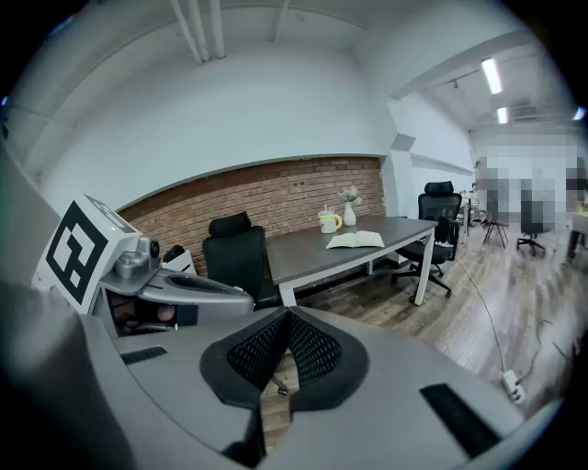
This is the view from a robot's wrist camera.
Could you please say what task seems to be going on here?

No clear task is under way, but the gripper is facing a table with a few items on it.

What's farther from the viewpoint: the book @ (x=356, y=240) or the point at (x=328, y=301)?

The point at (x=328, y=301) is deeper.

Distance of the point at (x=243, y=161) from the lens?

Looks like 101.1 cm.

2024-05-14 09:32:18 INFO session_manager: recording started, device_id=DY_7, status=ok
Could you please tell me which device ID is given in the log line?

The device ID in the log line is DY_7.

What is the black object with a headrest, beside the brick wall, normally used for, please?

Sitting on

If you measured from the camera, would the point at (x=172, y=195) or the point at (x=412, y=274) be closer?

Should be the point at (x=172, y=195).

Camera distance of the point at (x=301, y=211)?

About 134.6 cm.

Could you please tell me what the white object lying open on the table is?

It is an open book.

